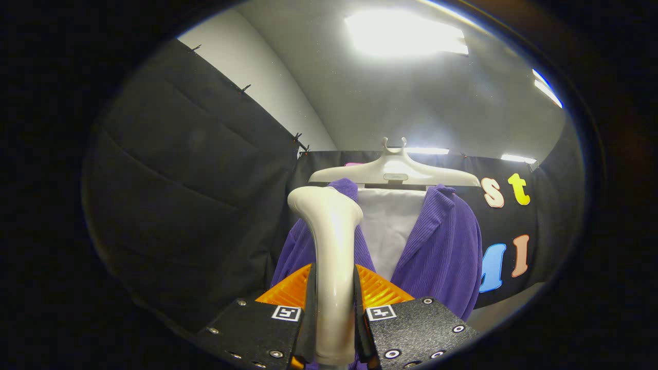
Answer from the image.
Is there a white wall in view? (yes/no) Yes.
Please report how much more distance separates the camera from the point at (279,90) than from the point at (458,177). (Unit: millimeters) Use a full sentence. The range offset of the point at (279,90) beyond the point at (458,177) is 1214 mm.
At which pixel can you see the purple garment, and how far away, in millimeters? (442,246), 194 mm
